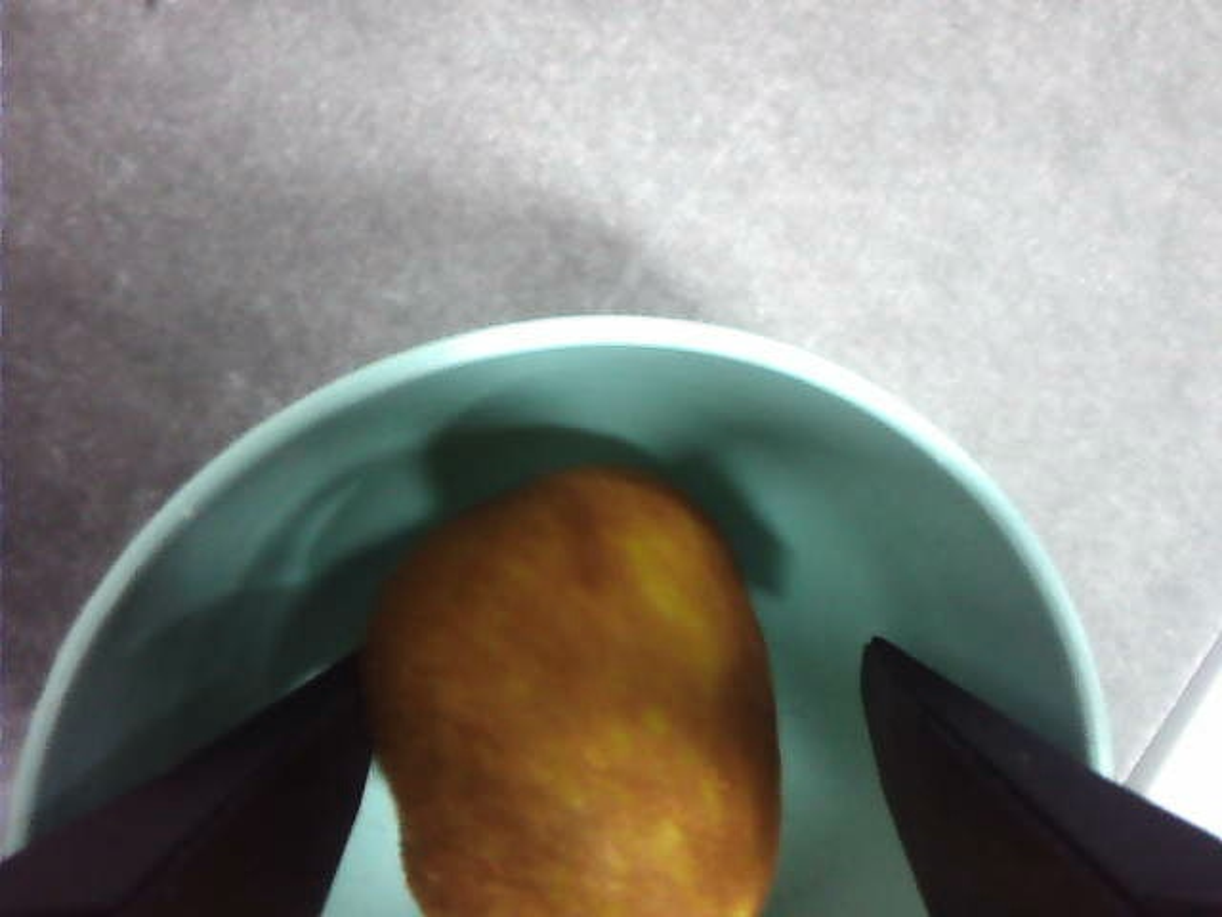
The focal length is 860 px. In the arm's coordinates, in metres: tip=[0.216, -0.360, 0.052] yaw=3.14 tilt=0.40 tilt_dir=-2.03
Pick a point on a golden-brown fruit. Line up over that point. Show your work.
Golden-brown fruit: at (569, 688)
Spot straight below the gripper: (632, 667)
Offset right in the image ≈ -0.011 m
Offset up in the image ≈ 0.004 m
Image right, in the arm's axes = (cos(yaw), sin(yaw)) = (cos(3.14), sin(3.14)) = (-1.000, 0.002)
Image up, in the arm's axes = (-sin(yaw), cos(yaw)) = (-0.002, -1.000)
Move = offset right × image right + offset up × image up = -0.011 × (-1.000, 0.002) + 0.004 × (-0.002, -1.000) = (0.011, -0.004) m
Target = tip + move = (0.216, -0.360) + (0.011, -0.004) = (0.227, -0.364) m
Length of the move = √(0.011² + (-0.004)²) = 0.012 m
Lined up to begin with (within 0.02 m)? 0.012 < 0.02, so yes
